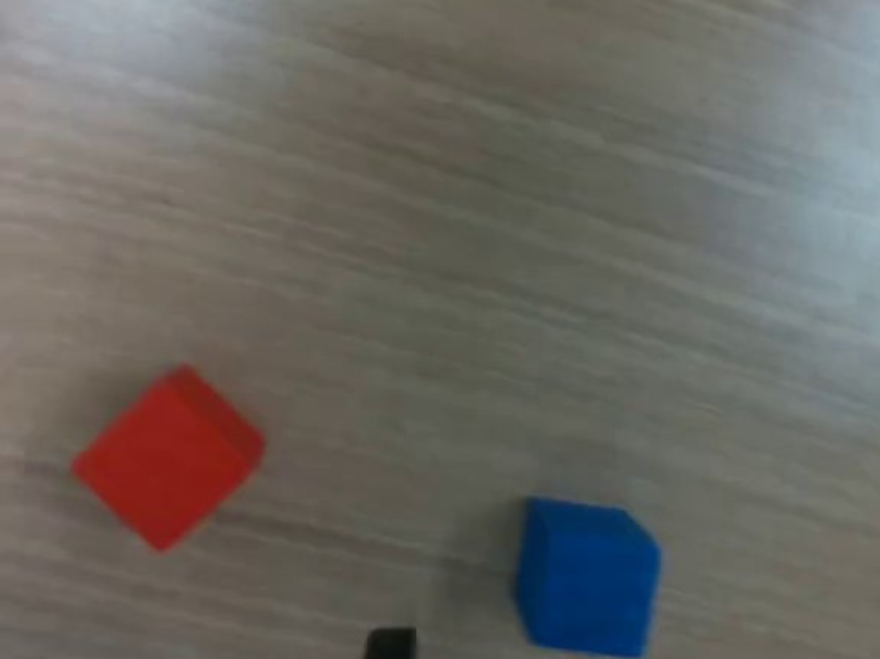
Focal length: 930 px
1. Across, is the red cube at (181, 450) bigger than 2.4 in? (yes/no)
no
